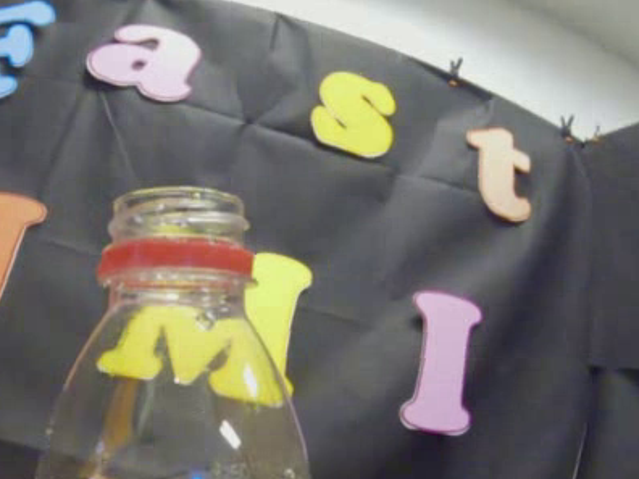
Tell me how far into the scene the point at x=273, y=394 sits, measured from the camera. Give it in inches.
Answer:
It's about 3.8 inches away.
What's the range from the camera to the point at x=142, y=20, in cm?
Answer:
It's roughly 111.6 centimeters from the lens.
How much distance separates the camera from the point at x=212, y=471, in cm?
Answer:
Somewhere near 8.0 centimeters.
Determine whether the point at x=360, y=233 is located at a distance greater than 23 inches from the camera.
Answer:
Yes.
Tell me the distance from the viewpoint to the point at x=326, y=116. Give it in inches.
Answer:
The point at x=326, y=116 sits about 45.4 inches away.
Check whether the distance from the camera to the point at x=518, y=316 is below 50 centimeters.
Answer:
No.
